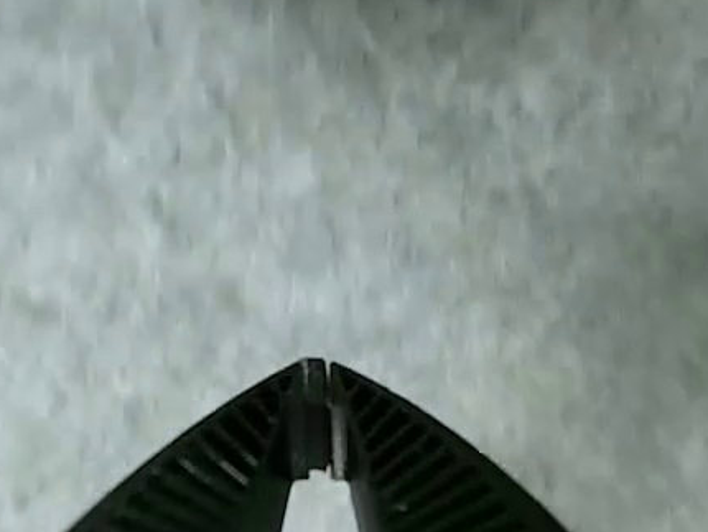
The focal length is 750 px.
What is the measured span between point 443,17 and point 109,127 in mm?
85

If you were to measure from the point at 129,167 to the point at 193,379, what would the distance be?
5.9 cm

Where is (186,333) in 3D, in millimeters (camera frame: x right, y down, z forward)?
(-45, 18, 201)

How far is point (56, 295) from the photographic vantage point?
0.659 ft

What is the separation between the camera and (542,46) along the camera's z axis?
0.562 ft

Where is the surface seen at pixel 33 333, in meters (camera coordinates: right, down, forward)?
(-0.087, 0.018, 0.205)

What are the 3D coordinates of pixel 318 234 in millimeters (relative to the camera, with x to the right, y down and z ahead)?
(-9, -8, 189)

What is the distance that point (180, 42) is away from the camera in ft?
0.584

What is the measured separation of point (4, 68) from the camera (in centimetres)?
18.4

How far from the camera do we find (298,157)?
0.603ft

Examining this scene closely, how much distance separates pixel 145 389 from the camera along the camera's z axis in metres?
0.207

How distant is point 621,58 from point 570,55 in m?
0.011

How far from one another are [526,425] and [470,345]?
0.027 m

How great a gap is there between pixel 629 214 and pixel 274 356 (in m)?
0.097

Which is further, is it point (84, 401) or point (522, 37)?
point (84, 401)

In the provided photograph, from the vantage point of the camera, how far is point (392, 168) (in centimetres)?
18.3

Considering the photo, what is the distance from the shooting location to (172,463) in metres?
0.104

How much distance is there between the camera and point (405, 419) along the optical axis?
0.119m
